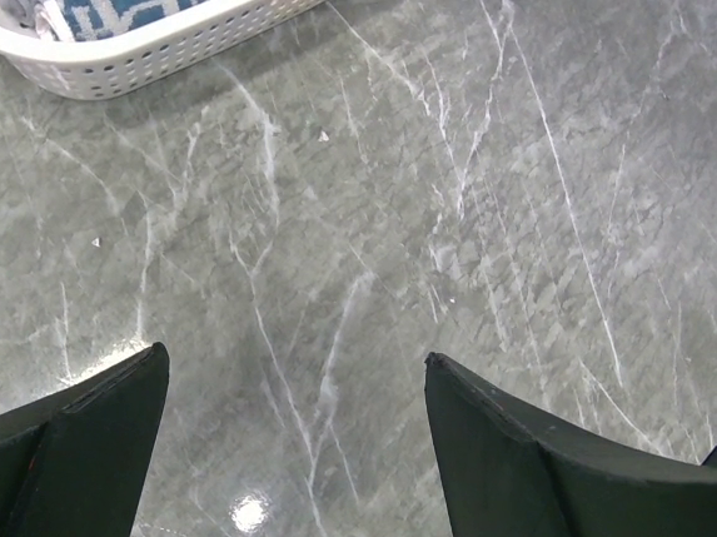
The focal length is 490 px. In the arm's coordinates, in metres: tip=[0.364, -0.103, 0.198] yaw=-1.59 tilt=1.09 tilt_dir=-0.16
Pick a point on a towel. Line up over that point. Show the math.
Towel: at (73, 19)
Where the gripper would land: (233, 380)
Error right in the picture ≈ -0.103 m
Error up in the picture ≈ 0.189 m
Picture right, in the arm's axes = (cos(yaw), sin(yaw)) = (cos(-1.59), sin(-1.59)) = (-0.019, -1.000)
Picture up, in the arm's axes = (-sin(yaw), cos(yaw)) = (1.000, -0.019)
Move = error right · picture right + error up · picture up = -0.103 · (-0.019, -1.000) + 0.189 · (1.000, -0.019) = (0.191, 0.099) m
New position = tip + move = (0.364, -0.103) + (0.191, 0.099) = (0.555, -0.004) m
Distance to move = √(0.191² + 0.099²) = 0.215 m
Lined up before the move (within 0.02 m)? 0.215 ≥ 0.02, so no
